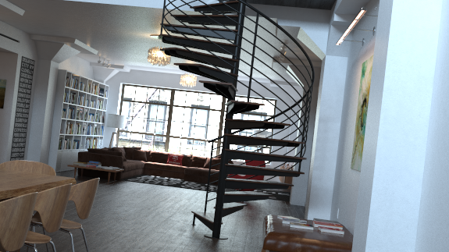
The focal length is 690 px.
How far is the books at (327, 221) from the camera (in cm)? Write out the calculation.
Endpoints: (312, 220), (339, 222)
Real span: about 28.6 cm
Apparent span = sqrt((339 - 312)^2 + (222 - 220)^2) = 27 px
Distance = focal length * real span / apparent span = 690 * 28.6 / 27 = 730.9 cm
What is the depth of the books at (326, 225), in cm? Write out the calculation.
Endpoints: (313, 222), (343, 227)
Real span: about 31.3 cm
Apparent span = sqrt((343 - 313)^2 + (227 - 222)^2) = 30 px
Distance = focal length * real span / apparent span = 690 * 31.3 / 30 = 719.9 cm
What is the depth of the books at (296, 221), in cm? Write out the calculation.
Endpoints: (282, 218), (307, 222)
Real span: about 25.1 cm
Apparent span = sqrt((307 - 282)^2 + (222 - 218)^2) = 25 px
Distance = focal length * real span / apparent span = 690 * 25.1 / 25 = 692.8 cm
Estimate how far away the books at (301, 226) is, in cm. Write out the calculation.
Endpoints: (289, 225), (313, 228)
Real span: about 23.6 cm
Apparent span = sqrt((313 - 289)^2 + (228 - 225)^2) = 24 px
Distance = focal length * real span / apparent span = 690 * 23.6 / 24 = 678.5 cm
